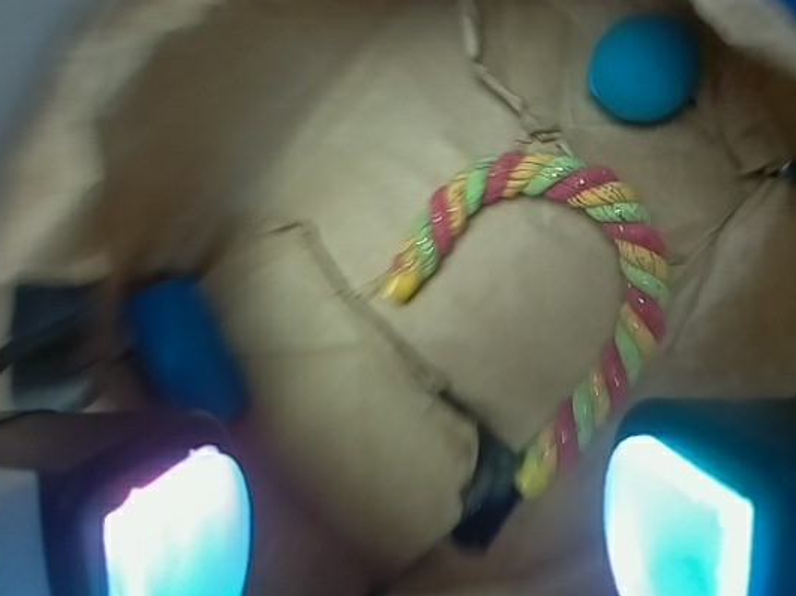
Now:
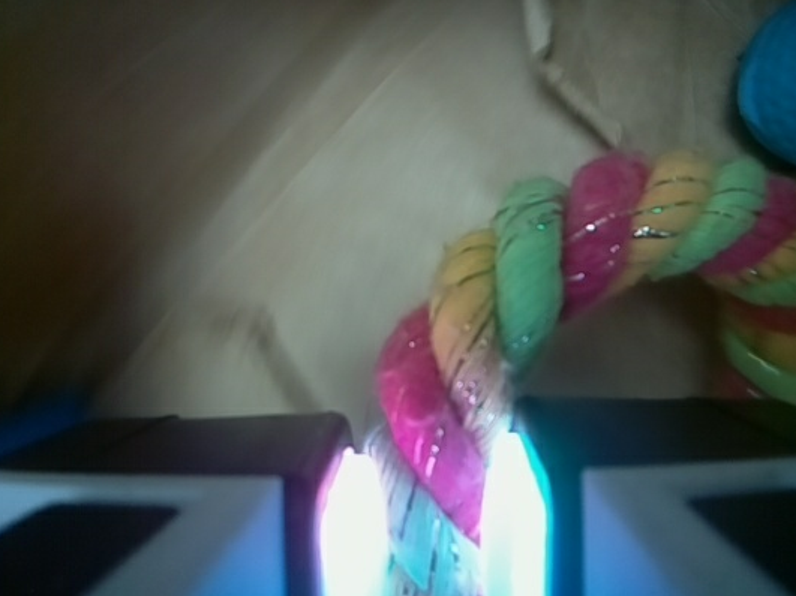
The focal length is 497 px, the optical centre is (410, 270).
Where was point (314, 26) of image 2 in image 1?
[339, 42]
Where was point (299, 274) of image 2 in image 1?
[332, 196]
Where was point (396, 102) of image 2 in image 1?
[390, 89]
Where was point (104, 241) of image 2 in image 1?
[213, 176]
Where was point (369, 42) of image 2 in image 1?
[372, 52]
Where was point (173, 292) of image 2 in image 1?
[252, 210]
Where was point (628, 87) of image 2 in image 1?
[530, 77]
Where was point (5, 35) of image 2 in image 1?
[184, 53]
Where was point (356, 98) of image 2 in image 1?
[365, 86]
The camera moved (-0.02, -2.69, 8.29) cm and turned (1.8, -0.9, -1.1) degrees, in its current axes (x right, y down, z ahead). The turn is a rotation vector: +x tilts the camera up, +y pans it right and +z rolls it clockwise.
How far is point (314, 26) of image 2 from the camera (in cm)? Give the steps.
In image 1: (339, 42)
Lens distortion: small
With the camera's turn undone = (339, 42) rotated by (-1.8, 0.9, 1.1) degrees = (352, 60)
Parallax in x = 352 - 314 = 38 px
Pixels from centre = 352 - 410 = -58 px
Depth = (focal length · move right - pixels from centre · move ahead) / parallax = (497 · (-0.02) - (-58) · 8.29) / 38 = (-9.94 - (-480.82)) / 38 = 470.88 / 38 = 12.4 cm
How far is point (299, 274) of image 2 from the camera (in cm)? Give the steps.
In image 1: (332, 196)
Lens distortion: small
With the camera's turn undone = (332, 196) rotated by (-1.8, 0.9, 1.1) degrees = (342, 211)
Parallax in y = 211 - 274 = -63 px
Pixels from centre = 211 - 270 = -59 px
Depth = (focal length · move down - pixels from centre · move ahead) / parallax = (497 · (-2.69) - (-59) · 8.29) / (-63) = (-1336.93 - (-489.11)) / (-63) = -847.82 / (-63) = 13.5 cm
